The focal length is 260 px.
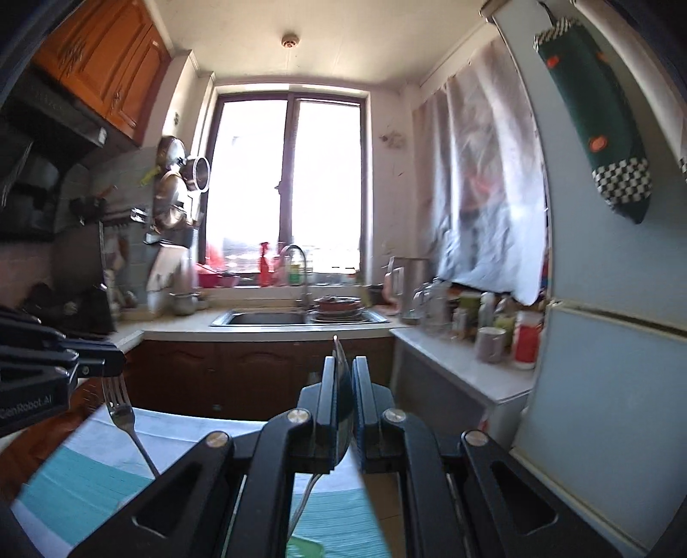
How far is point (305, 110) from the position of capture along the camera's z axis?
1.494 metres

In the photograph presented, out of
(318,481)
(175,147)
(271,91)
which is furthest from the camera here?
(271,91)

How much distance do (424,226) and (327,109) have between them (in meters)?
1.109

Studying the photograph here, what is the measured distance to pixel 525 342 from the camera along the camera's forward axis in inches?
22.33

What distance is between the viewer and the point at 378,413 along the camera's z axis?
8.7cm

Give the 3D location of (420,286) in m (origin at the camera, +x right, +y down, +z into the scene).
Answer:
(0.314, -0.038, 1.068)

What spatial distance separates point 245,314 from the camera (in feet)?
4.074

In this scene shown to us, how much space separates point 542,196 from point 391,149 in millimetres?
1110

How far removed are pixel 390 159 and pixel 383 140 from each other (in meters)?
0.145

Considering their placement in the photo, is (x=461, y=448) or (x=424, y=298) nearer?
(x=461, y=448)

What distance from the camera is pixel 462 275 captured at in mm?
1059

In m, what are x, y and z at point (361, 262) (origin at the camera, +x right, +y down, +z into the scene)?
(0.100, -0.211, 1.644)

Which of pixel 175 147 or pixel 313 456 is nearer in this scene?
pixel 313 456

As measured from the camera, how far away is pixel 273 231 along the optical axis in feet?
5.050

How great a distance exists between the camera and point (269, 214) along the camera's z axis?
5.009ft

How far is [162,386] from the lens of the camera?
2.776 feet

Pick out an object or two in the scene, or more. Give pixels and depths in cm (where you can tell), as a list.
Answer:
- curtain (485, 180): 90.4 cm
- steel sink (262, 319)
- grey-blue refrigerator (601, 344)
- bright two-pane window (289, 189)

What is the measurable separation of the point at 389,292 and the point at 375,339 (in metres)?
0.333
